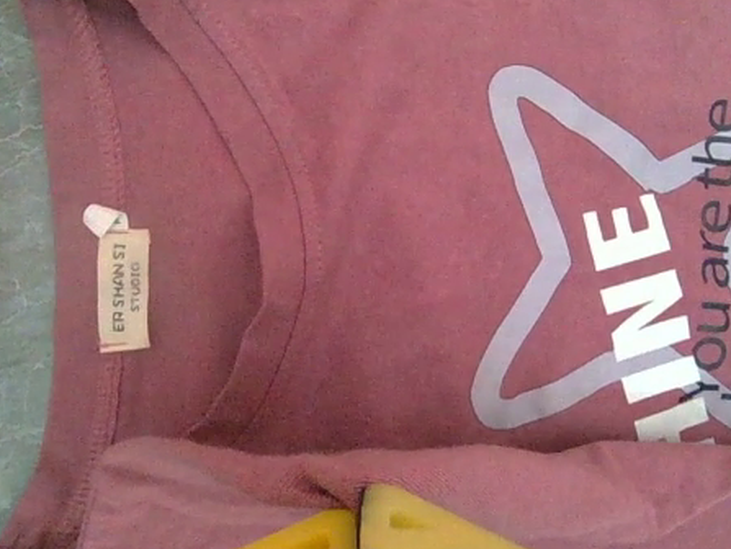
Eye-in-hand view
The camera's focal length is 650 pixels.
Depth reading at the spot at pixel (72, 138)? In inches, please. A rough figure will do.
8
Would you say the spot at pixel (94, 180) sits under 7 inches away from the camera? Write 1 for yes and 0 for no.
0
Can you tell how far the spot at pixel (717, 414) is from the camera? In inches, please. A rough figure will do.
10
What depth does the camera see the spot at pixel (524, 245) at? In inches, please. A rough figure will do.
10
